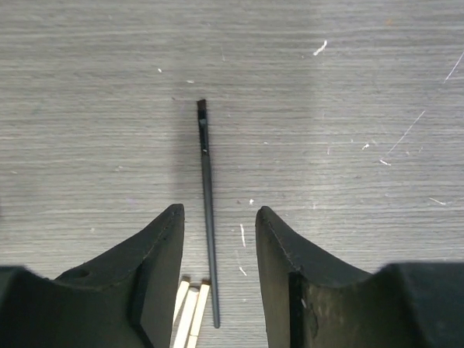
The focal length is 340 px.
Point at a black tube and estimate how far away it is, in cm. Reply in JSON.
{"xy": [202, 114], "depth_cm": 22.4}
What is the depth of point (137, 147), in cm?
22.8
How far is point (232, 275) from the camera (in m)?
0.240
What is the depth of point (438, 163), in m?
0.229
